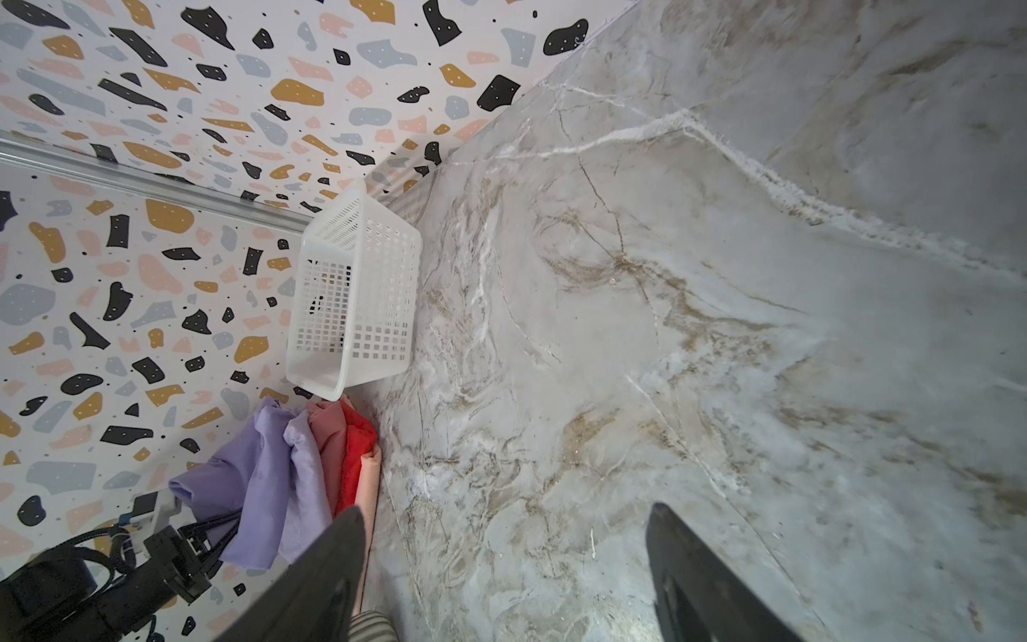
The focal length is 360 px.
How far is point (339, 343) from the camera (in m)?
0.704
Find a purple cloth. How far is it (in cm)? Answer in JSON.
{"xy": [244, 478], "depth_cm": 53.5}
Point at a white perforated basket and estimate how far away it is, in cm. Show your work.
Location: (351, 326)
Opposite edges: (344, 387), (367, 196)
Size in the image = sqrt((367 - 344)^2 + (387 - 196)^2) = 192 px
True size ≈ 21.5 cm
Depth = focal length * true size / size in the image = 360 * 21.5 / 192 = 40.3 cm
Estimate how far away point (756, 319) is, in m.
0.201
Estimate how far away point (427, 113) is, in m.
0.457
